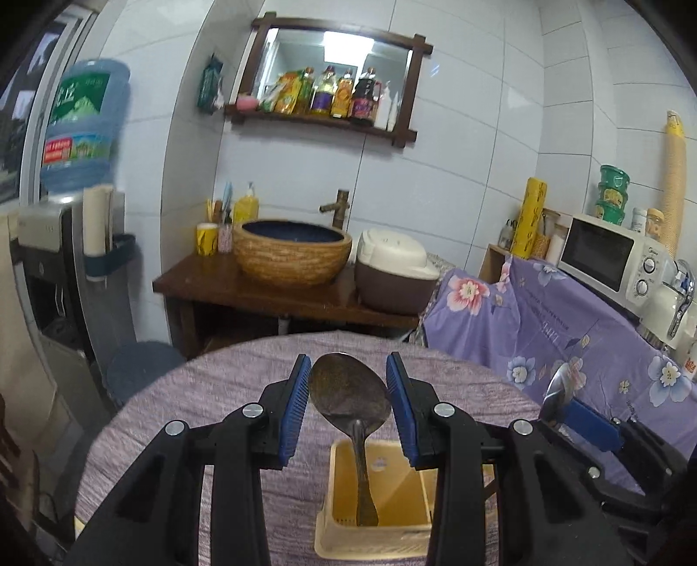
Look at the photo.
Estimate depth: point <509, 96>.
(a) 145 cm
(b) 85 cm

(b)

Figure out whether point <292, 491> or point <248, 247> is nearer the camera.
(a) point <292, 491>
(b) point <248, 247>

(a)

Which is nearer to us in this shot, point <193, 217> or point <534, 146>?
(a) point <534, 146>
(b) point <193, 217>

(b)

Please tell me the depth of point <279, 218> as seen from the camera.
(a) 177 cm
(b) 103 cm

(b)

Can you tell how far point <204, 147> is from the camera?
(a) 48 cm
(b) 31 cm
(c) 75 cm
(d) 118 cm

(c)

